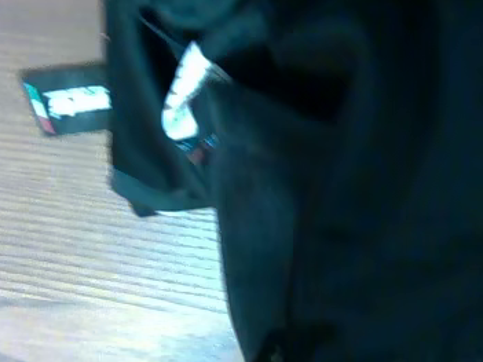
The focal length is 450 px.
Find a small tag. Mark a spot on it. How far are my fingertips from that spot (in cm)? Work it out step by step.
Where the fingertips would meet: pixel (292, 351), depth: about 9.5 cm
Small tag: pixel (65, 88), depth: about 19.7 cm
Ahead = object depth - fingertip depth = 19.7 - 9.5 = 10.2 cm
Right of the fingertips: about -10.2 cm
Down from the fingertips: about -8.0 cm
Total distance = sqrt(ahead^2 + right^2 + down^2) = sqrt(10.2^2 + (-10.2)^2 + (-8.0)^2) = 16.5 cm
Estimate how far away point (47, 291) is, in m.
0.259
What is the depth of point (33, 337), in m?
0.280
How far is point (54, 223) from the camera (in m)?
0.234
